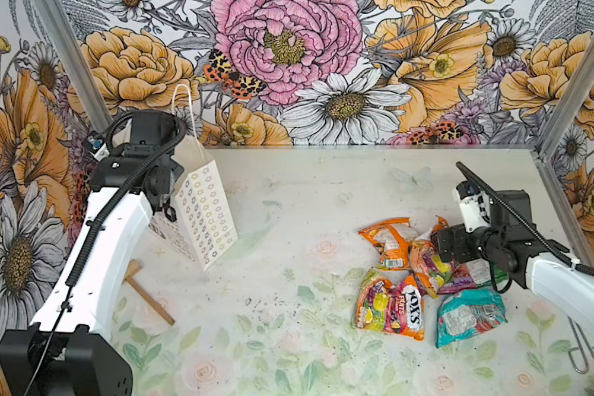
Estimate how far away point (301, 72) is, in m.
1.090
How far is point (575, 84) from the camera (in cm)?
109.5
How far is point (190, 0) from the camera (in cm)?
95.6
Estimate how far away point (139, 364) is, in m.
0.865
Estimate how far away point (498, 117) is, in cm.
120.8
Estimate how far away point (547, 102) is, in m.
1.172
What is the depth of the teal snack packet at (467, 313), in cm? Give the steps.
Endpoints: (460, 290), (474, 336)
Physical size ≈ 9.2 cm
Size in the image = √((474 − 460)² + (336 − 290)²) = 48 px
Focal length ≈ 450 px
Depth = focal length × physical size ÷ size in the image = 450 × 9.2 ÷ 48 = 86.2 cm
